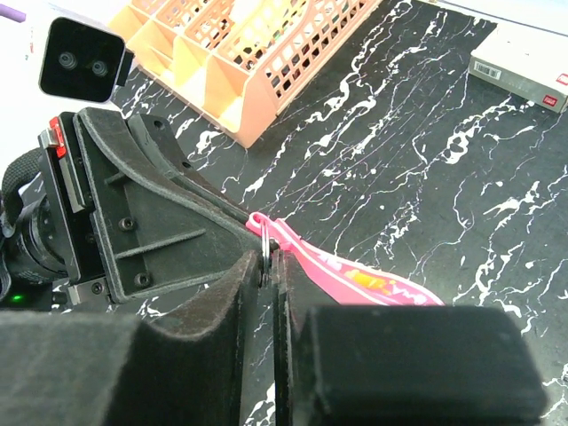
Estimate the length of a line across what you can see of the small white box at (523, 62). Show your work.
Physical span ≈ 7.0 cm
Opposite edges: (516, 93), (532, 29)
Span in the image = sqrt((532 - 516)^2 + (93 - 29)^2) = 66 px
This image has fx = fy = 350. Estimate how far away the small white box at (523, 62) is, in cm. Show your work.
Depth = focal length * physical span / span in the image = 350 * 7.0 / 66 = 37.1 cm
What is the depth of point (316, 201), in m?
0.436
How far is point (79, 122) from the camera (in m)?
0.171
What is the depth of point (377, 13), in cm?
51.4
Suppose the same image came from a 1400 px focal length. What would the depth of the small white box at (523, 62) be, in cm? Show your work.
Depth = focal length * physical span / span in the image = 1400 * 7.0 / 66 = 148.5 cm
